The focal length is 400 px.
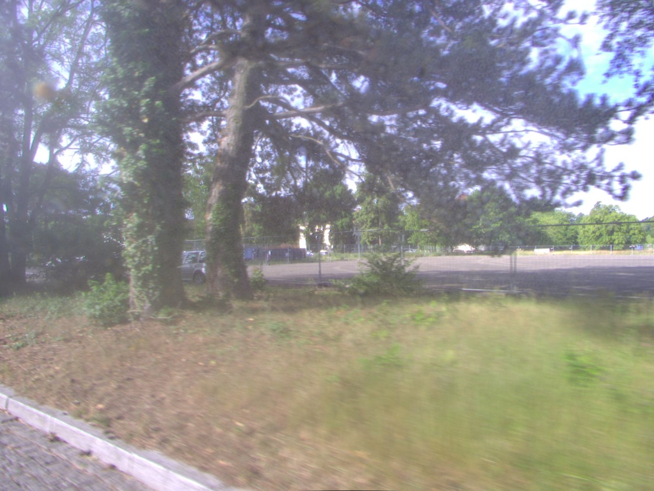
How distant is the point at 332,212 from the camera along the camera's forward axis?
15776 mm

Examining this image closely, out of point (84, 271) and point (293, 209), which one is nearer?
point (84, 271)

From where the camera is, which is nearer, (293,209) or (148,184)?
(148,184)

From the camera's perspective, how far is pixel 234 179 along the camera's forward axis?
932cm

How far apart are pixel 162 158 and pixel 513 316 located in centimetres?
606

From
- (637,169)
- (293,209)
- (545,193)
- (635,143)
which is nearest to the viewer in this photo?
(635,143)

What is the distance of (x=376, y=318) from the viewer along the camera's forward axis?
5.97 metres

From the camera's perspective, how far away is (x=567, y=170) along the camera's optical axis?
7953 millimetres

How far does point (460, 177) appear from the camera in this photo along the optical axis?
9352 millimetres

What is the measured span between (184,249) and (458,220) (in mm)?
6821

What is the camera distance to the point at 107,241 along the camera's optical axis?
45.3 feet

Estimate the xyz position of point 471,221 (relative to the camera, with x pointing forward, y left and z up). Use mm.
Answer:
(10205, -3752, 597)

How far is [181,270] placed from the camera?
699cm

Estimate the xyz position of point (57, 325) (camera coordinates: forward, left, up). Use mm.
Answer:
(6516, 4229, -1205)

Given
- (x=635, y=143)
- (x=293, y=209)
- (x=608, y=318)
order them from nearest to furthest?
(x=608, y=318), (x=635, y=143), (x=293, y=209)

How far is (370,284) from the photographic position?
37.2ft

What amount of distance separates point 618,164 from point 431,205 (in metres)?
4.06

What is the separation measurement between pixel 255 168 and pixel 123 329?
12.0 meters

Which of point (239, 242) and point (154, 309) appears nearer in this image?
point (154, 309)

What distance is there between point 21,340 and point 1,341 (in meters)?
0.32

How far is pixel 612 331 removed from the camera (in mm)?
5313

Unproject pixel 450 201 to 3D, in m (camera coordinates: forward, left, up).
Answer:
(10.64, -3.33, 1.15)

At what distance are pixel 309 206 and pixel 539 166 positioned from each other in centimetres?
1168
